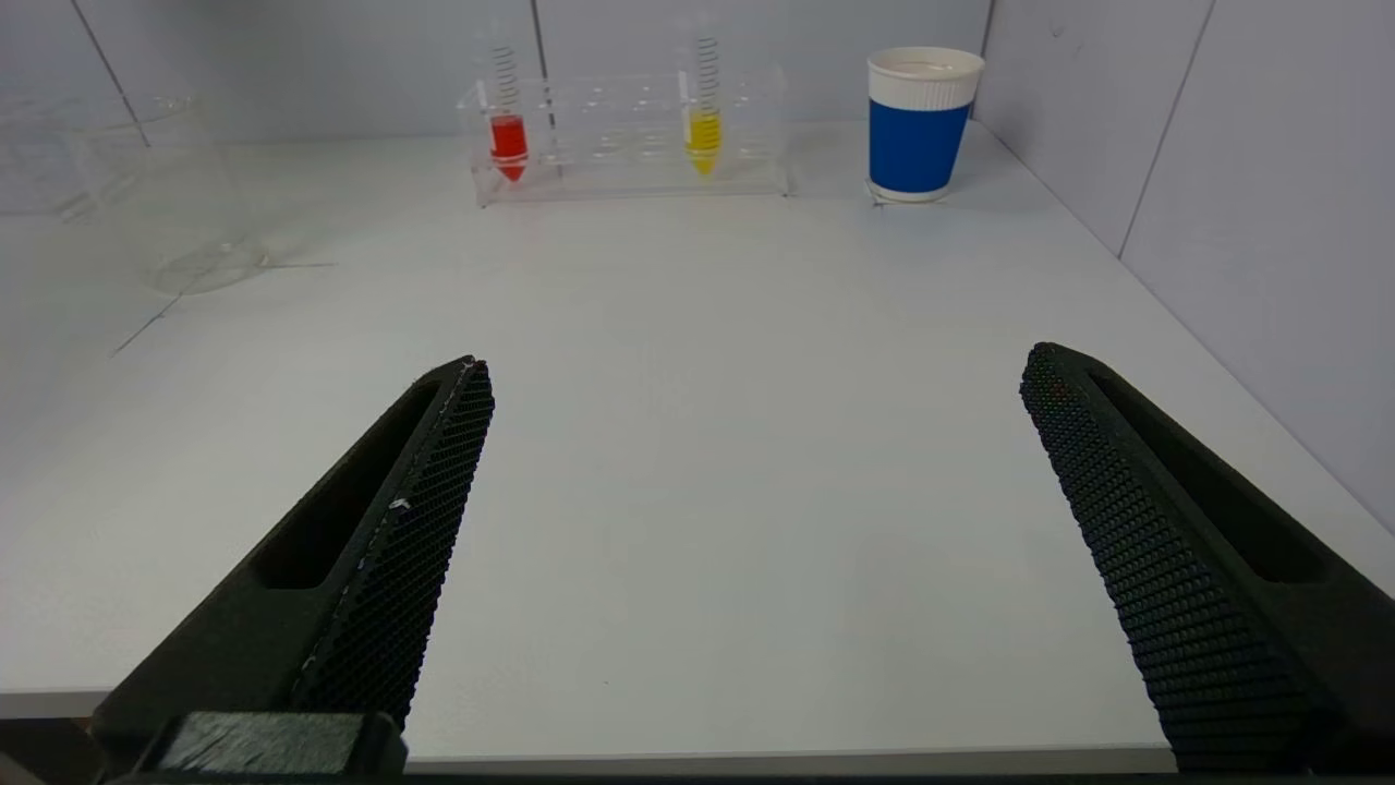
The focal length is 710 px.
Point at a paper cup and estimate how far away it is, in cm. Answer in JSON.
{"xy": [922, 77], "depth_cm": 45.4}
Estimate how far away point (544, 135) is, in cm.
64.1
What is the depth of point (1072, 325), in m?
0.386
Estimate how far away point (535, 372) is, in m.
0.367
